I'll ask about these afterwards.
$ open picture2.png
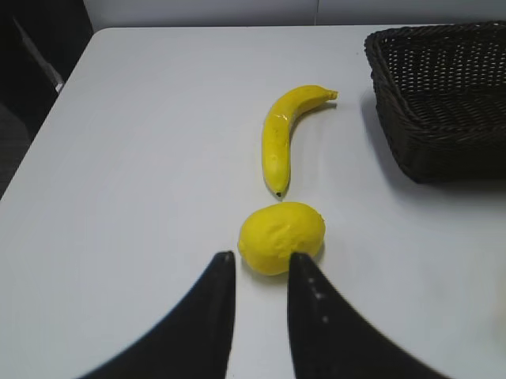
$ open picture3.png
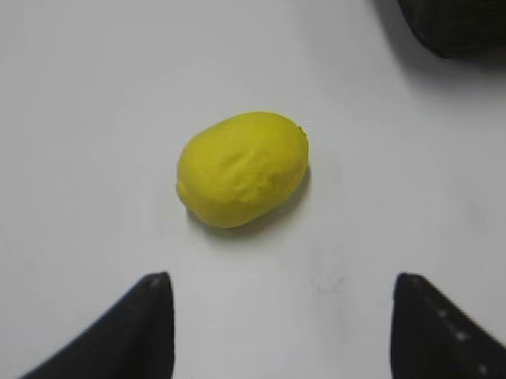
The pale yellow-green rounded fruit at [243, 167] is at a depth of 32.2 cm.
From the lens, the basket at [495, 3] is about 33.7 cm away.
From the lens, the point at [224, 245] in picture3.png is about 35.7 cm away.
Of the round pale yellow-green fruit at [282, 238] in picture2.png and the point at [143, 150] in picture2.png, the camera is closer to the round pale yellow-green fruit at [282, 238] in picture2.png.
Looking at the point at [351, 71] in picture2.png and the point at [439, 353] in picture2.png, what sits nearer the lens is the point at [439, 353] in picture2.png.
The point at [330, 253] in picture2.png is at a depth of 39.5 cm.
